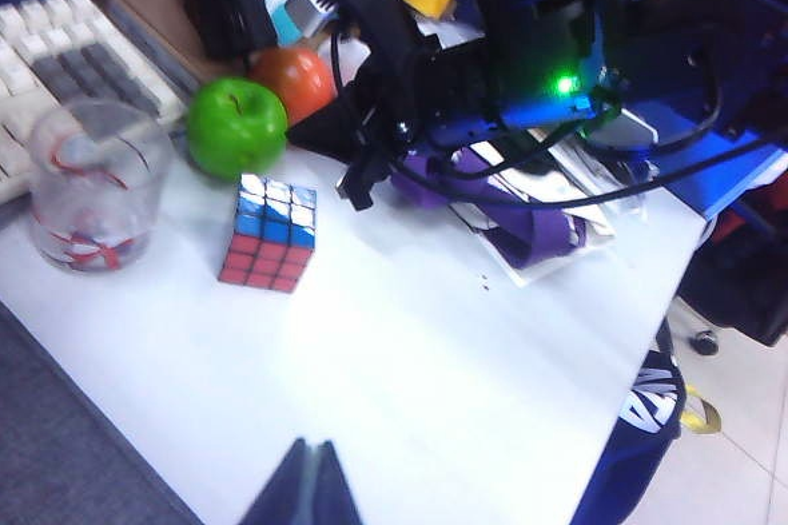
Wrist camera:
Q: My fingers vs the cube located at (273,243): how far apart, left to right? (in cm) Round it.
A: 6 centimetres left
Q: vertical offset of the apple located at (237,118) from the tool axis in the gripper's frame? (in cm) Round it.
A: 8 centimetres down
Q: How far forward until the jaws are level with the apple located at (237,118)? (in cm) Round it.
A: 37 centimetres
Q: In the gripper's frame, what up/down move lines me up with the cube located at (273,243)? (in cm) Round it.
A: 14 centimetres down
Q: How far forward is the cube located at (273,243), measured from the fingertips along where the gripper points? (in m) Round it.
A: 0.28 metres
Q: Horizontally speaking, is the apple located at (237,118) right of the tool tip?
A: no
